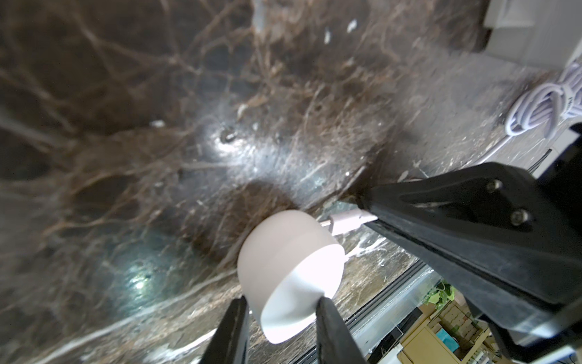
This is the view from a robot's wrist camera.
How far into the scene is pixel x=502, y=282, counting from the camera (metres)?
Roughly 0.102 m.
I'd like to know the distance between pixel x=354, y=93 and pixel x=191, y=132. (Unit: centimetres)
Roughly 5.7 cm.
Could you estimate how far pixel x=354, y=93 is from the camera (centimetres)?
Roughly 8.4 cm.
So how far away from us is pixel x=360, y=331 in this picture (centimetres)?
Roughly 38.0 cm.
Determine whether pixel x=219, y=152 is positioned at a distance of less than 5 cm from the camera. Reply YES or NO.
NO.
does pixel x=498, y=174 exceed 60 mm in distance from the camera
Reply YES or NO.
YES.
